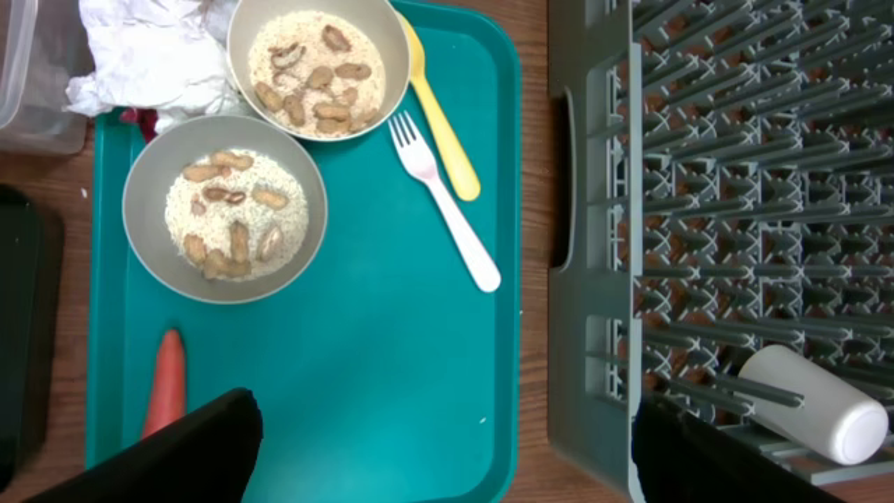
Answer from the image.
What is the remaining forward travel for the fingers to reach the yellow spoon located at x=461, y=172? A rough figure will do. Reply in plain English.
That'd be 29 cm.
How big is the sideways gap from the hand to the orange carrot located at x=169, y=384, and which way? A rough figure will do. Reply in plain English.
19 cm left, roughly.
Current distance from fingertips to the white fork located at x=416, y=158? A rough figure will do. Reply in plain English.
Approximately 29 cm.
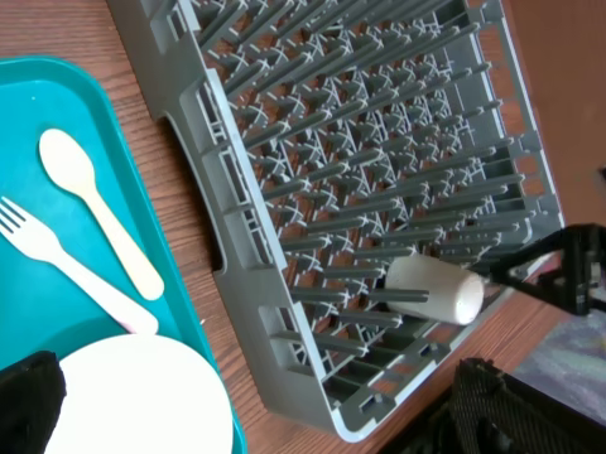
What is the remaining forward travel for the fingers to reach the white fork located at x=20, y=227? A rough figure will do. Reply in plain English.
That'd be 20 cm.
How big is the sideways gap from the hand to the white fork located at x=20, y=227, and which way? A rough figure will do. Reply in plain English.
18 cm left, roughly.
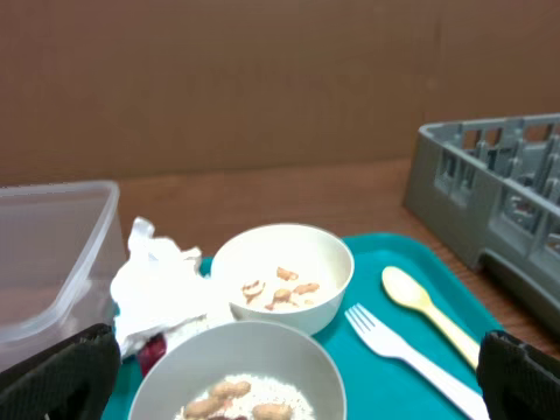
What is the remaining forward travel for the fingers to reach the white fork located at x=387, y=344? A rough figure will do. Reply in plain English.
That'd be 15 cm.
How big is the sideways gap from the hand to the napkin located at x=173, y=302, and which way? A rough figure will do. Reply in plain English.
9 cm left, roughly.
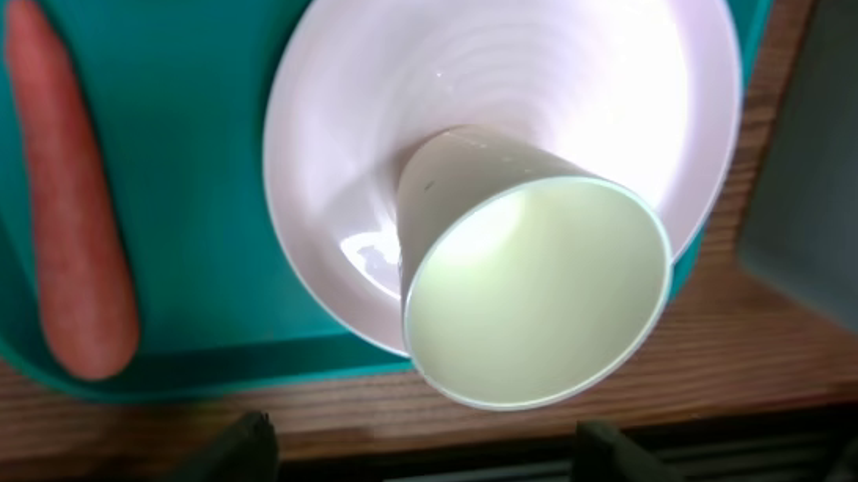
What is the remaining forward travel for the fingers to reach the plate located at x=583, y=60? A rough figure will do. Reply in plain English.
That'd be 14 cm.
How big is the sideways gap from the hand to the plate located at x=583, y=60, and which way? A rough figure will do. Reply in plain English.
6 cm right, roughly.
